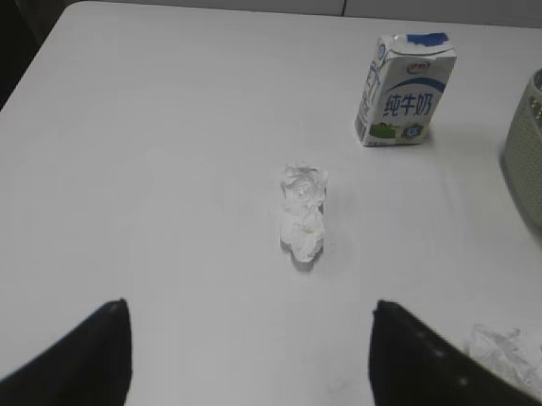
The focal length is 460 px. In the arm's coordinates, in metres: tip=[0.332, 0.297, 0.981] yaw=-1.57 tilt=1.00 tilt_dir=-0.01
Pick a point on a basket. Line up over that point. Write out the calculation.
Basket: at (527, 151)
Where the gripper would land: below the image
Error right in the image: about 0.254 m
Error up in the image: about 0.245 m
Image right, in the arm's axes = (cos(yaw), sin(yaw)) = (cos(-1.57), sin(-1.57)) = (0.001, -1.000)
Image up, in the arm's axes = (-sin(yaw), cos(yaw)) = (1.000, 0.001)
Move = error right * image right + error up * image up = 0.254 * (0.001, -1.000) + 0.245 * (1.000, 0.001) = (0.245, -0.254) m
Goal = tip + move = (0.332, 0.297) + (0.245, -0.254) = (0.577, 0.043) m
Length of the move = sqrt(0.245^2 + (-0.254)^2) = 0.353 m
Lined up to begin with (within 0.02 m)? 0.353 >= 0.02, so no
